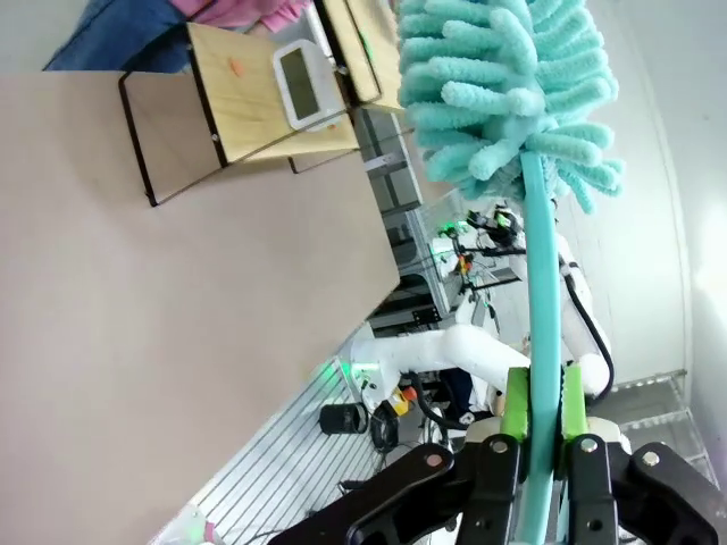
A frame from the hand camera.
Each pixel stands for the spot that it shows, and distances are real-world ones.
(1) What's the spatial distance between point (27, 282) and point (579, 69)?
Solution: The straight-line distance between point (27, 282) and point (579, 69) is 497 millimetres.
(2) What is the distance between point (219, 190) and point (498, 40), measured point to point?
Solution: As the crow flies, point (219, 190) to point (498, 40) is 637 millimetres.
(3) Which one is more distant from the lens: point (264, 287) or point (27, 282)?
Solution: Between point (264, 287) and point (27, 282), the more distant from the lens is point (264, 287).
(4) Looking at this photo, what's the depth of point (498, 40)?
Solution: Point (498, 40) sits 121 millimetres from the camera.
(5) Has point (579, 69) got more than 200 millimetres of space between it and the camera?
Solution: No.
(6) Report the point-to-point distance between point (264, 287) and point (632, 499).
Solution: From point (264, 287) to point (632, 499) it is 707 millimetres.
